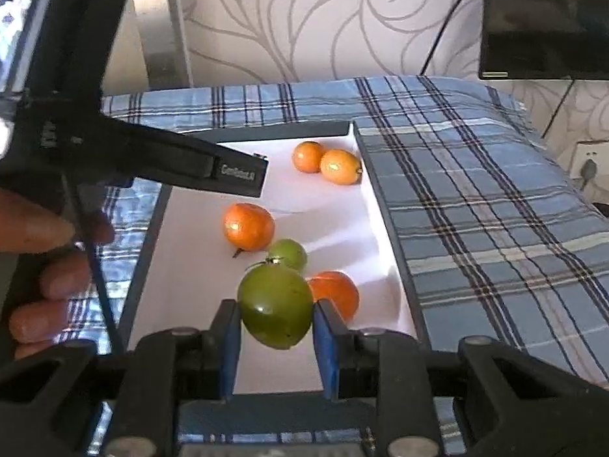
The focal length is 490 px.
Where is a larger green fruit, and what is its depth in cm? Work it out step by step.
Pixel: (274, 296)
Opposite edges: (274, 264), (274, 348)
Size in the image = 348 - 264 = 84 px
Real size ~ 2.5 cm
Depth = focal length * real size / size in the image = 490 * 2.5 / 84 = 14.6 cm
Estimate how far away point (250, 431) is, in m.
0.24
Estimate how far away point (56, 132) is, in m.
0.14
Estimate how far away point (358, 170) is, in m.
0.43
